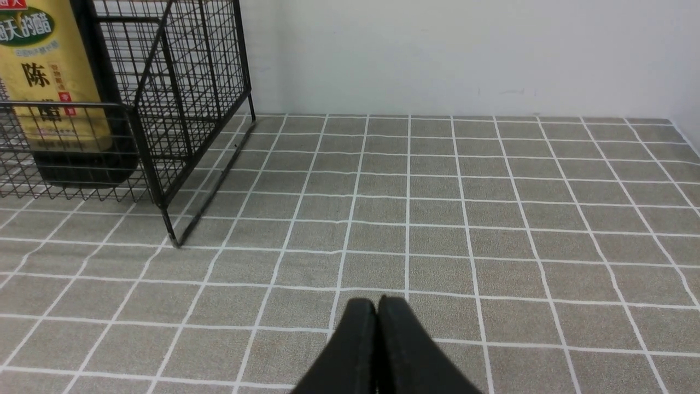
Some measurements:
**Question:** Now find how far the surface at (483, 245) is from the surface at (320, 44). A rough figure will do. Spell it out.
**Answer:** Three hundred millimetres

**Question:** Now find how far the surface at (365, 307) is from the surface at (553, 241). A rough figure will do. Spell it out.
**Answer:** Three hundred twenty-two millimetres

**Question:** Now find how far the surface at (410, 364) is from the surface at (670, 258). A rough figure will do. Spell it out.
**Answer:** Three hundred sixty-five millimetres

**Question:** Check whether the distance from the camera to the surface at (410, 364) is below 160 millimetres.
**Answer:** Yes

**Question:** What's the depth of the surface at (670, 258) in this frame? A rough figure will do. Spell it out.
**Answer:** Three hundred seventy-two millimetres

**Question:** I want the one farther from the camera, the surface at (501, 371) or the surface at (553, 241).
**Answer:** The surface at (553, 241)

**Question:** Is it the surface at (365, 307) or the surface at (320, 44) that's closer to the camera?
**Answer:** The surface at (365, 307)

